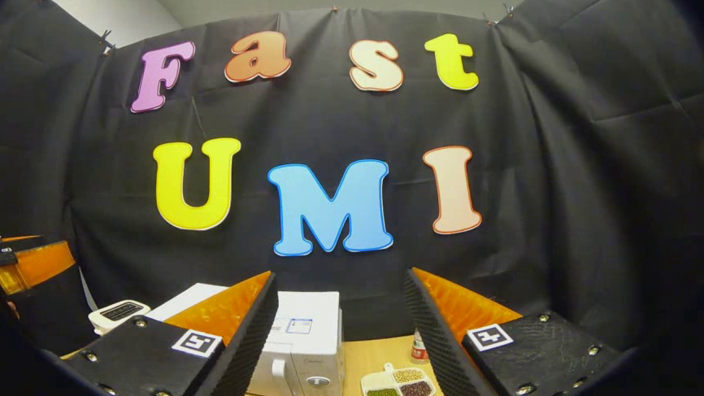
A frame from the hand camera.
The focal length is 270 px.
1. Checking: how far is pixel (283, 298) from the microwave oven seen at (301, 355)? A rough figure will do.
roughly 26 cm
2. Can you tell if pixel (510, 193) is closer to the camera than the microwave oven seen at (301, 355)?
no
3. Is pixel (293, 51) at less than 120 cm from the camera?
yes
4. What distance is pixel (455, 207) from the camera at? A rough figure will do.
roughly 76 cm
